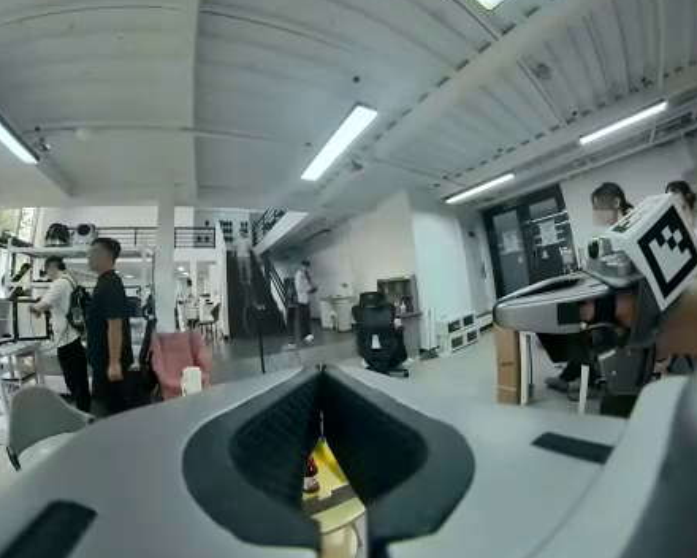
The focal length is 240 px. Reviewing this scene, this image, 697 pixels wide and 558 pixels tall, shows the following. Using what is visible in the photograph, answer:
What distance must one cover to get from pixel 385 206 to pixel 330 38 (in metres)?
3.235

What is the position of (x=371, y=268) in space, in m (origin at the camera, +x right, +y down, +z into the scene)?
(0.453, -0.198, 4.725)

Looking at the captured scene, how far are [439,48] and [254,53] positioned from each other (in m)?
1.393

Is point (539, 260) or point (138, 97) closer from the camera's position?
point (138, 97)

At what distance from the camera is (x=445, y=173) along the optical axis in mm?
3618

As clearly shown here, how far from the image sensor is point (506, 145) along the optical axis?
2.789 m

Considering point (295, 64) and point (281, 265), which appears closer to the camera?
point (295, 64)

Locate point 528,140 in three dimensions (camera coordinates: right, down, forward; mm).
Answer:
(2571, -1816, 2642)

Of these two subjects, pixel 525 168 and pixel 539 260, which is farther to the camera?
pixel 539 260

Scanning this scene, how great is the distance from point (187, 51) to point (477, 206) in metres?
5.552

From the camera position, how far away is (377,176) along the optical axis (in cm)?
351.6

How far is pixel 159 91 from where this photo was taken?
1207 millimetres

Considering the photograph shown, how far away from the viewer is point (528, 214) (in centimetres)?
443.0

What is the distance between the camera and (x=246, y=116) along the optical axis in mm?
1796

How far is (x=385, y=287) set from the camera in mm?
4416

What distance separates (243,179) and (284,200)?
31.77 inches

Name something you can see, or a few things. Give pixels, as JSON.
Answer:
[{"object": "bottle", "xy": [311, 474]}]

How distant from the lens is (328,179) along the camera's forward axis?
3.437m
